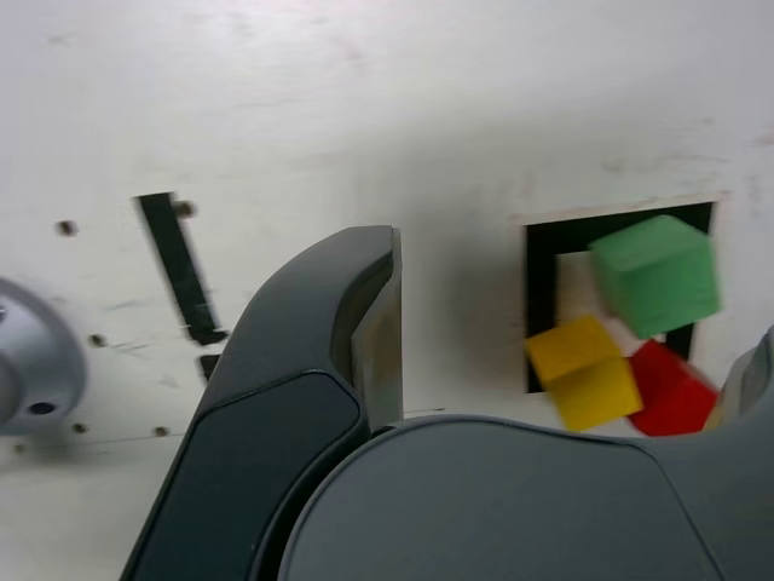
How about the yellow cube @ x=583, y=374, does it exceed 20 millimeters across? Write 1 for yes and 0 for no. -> 1
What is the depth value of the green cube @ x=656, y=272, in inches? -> Around 8.2 inches
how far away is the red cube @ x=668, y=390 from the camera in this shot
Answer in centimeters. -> Around 23.8 centimeters
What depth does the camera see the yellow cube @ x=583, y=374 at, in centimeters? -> Around 23.3 centimeters
